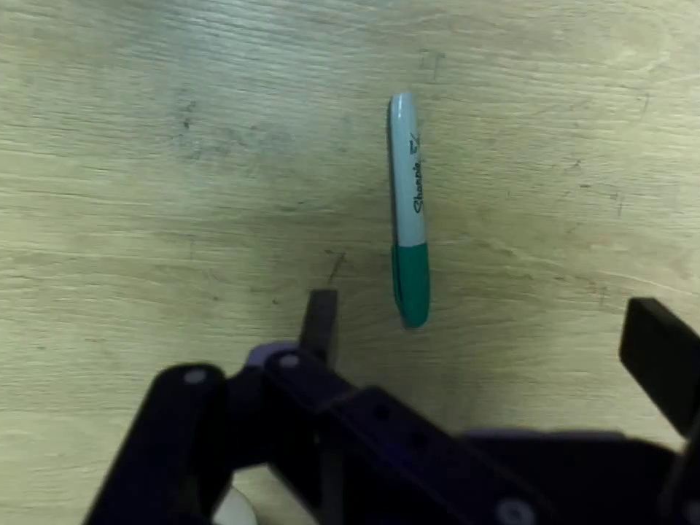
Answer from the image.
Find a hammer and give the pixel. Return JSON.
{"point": null}
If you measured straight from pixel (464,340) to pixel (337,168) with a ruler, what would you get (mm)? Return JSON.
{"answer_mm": 140}
